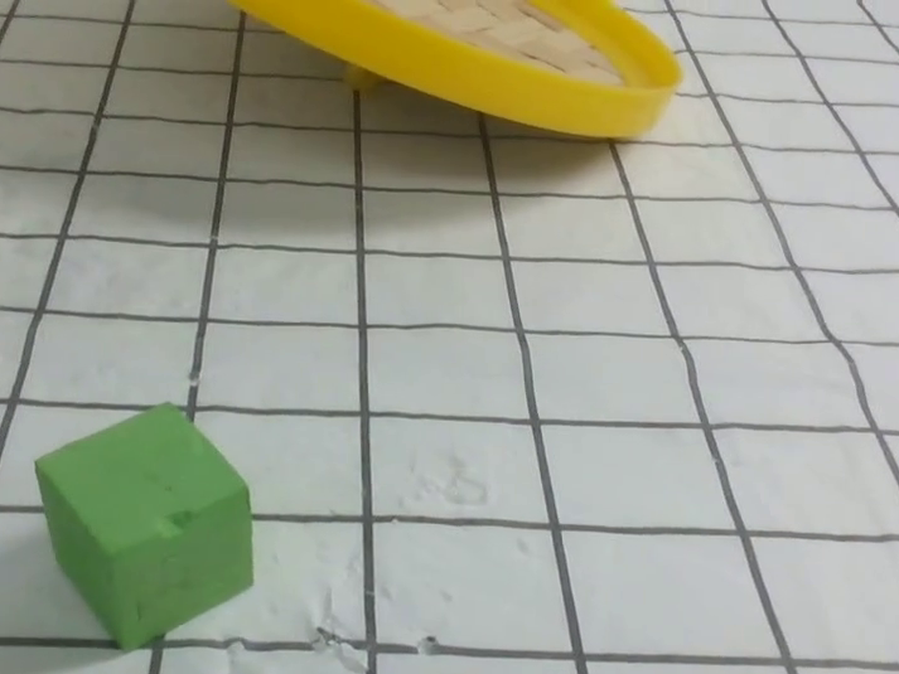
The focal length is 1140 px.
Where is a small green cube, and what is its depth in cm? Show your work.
Location: (144, 493)
Endpoints: (105, 430), (197, 614)
Apparent size = √((197 - 105)² + (614 - 430)²) = 206 px
Physical size ≈ 4.6 cm
Distance = focal length · physical size / apparent size = 1140 · 4.6 / 206 = 25.5 cm
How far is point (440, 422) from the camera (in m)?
0.315
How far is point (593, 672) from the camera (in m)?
0.258
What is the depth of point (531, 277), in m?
0.368
